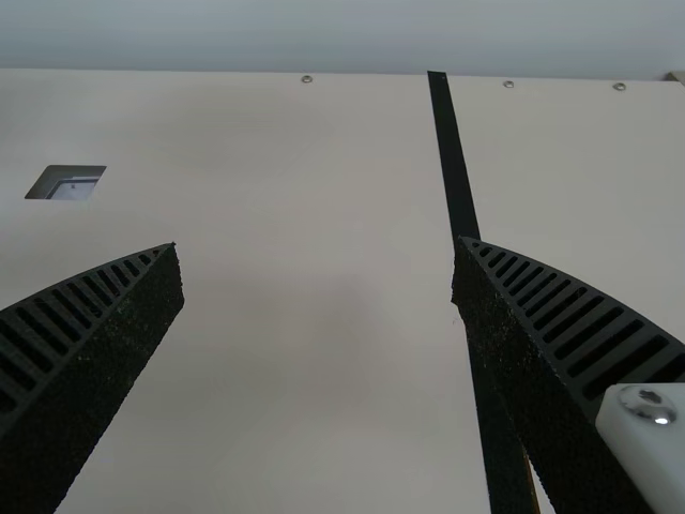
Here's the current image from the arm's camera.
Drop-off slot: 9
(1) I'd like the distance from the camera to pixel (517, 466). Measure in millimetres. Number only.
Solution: 257
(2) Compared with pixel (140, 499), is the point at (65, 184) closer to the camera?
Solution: No.
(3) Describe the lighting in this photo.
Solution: The lighting is soft and rather dim, with no harsh shadows on the pale surface.
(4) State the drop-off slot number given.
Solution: The drop-off slot is 9.
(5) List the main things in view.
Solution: Two black slotted gripper fingers, pale surface, black strip, rectangular cutout, metal eyelets or screws, white piece with screw
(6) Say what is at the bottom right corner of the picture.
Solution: It is a white piece with a shiny rounded screw or bolt head on it.
